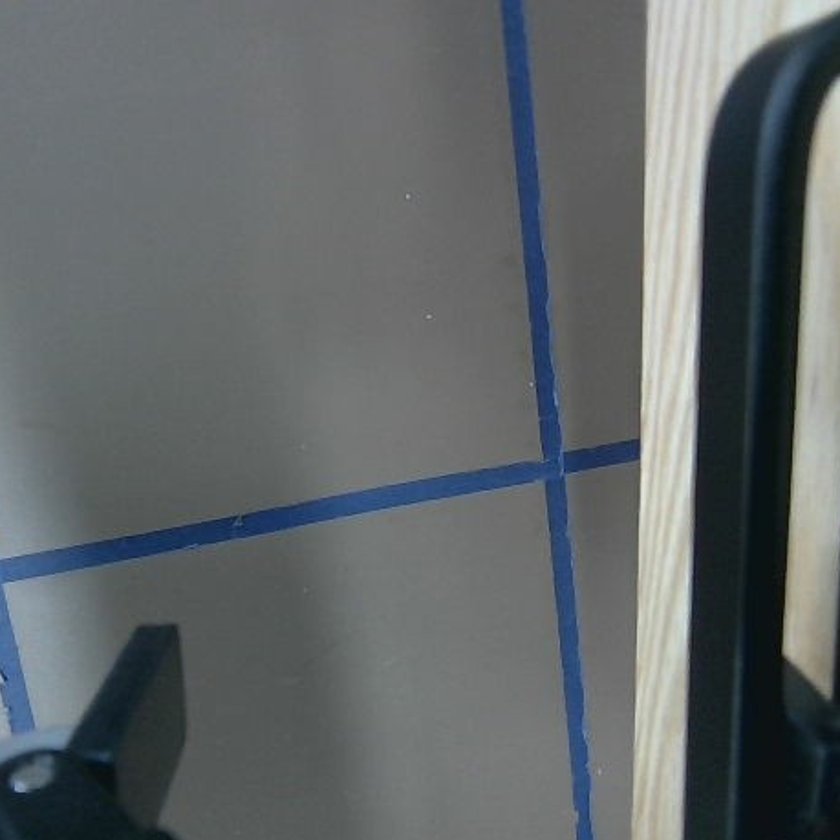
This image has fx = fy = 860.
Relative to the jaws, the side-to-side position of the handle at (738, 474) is 3.5 cm to the right.
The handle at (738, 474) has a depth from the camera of 10.9 cm.
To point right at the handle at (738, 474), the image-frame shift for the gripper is up.
